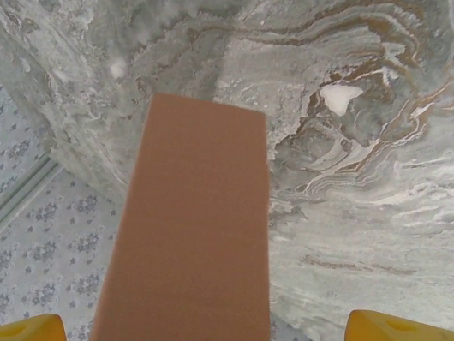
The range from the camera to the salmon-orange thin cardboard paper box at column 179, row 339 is seven centimetres.
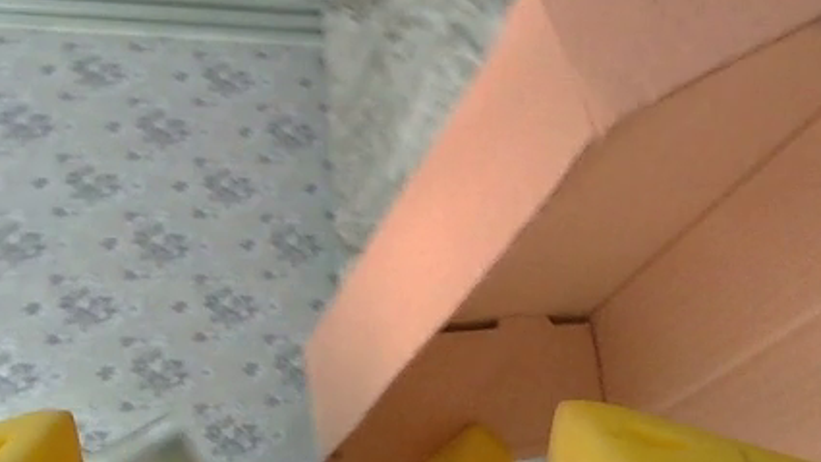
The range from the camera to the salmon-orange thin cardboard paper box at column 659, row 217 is twenty-one centimetres.
